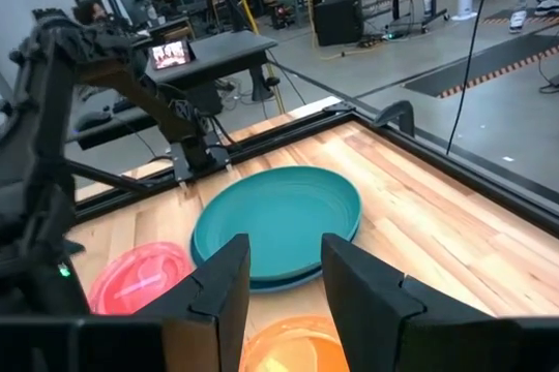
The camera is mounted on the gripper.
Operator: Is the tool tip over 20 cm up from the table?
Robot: yes
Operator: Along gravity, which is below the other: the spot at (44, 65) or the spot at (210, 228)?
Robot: spot at (210, 228)
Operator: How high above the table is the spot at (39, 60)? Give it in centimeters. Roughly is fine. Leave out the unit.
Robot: 32
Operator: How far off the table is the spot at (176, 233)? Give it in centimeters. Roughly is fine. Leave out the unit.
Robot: 0
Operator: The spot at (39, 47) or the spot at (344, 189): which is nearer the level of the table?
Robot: spot at (344, 189)
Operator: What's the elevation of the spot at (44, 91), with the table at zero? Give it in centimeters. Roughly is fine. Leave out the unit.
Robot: 30
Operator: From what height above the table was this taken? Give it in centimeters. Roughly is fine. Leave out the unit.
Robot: 35
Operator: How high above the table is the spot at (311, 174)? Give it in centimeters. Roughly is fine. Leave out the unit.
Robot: 3
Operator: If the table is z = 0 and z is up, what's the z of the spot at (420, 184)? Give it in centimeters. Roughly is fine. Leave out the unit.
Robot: 0
